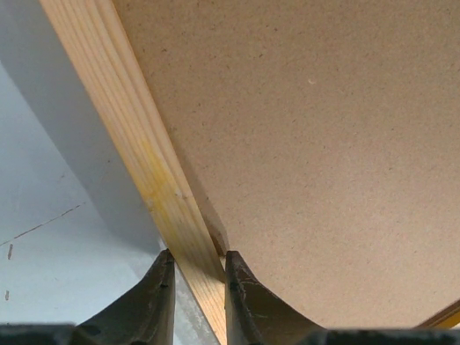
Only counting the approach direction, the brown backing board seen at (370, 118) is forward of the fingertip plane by forty-three millimetres.
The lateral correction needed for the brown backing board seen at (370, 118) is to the right.
